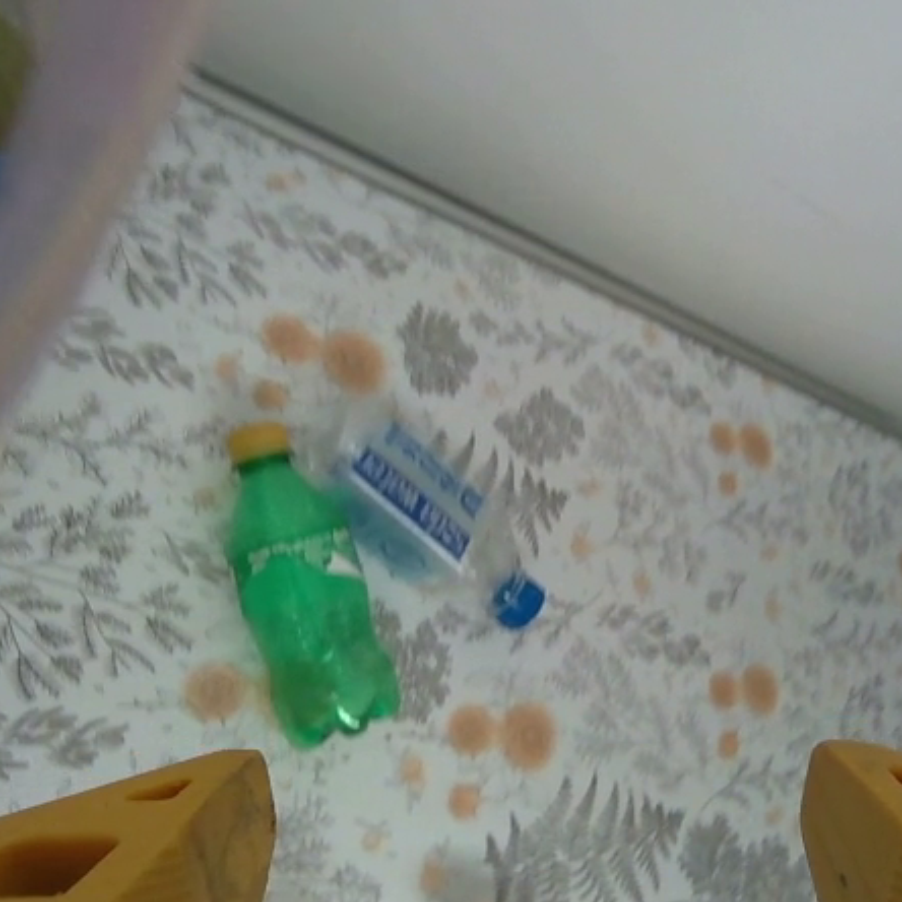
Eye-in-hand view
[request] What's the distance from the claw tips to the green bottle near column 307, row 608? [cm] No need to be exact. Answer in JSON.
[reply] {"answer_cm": 30}
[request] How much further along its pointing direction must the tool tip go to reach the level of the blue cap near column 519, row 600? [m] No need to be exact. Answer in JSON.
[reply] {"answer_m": 0.32}
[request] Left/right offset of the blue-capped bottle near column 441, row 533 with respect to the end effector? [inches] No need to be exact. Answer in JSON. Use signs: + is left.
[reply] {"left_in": 2}
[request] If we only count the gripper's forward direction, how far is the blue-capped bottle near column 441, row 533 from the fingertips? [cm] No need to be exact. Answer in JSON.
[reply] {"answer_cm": 30}
